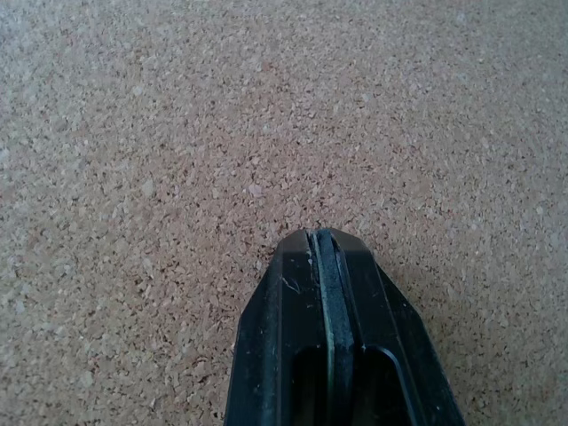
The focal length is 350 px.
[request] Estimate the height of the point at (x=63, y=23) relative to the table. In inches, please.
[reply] Roughly 0.0 in.
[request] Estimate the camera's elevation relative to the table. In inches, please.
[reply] Roughly 4.0 in.
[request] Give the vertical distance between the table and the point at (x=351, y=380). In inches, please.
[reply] Roughly 1.4 in.
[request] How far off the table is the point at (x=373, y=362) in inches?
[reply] Roughly 1.5 in.
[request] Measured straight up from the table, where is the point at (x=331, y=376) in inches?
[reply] Roughly 1.4 in.
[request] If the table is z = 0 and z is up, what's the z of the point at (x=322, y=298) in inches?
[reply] Roughly 1.3 in.
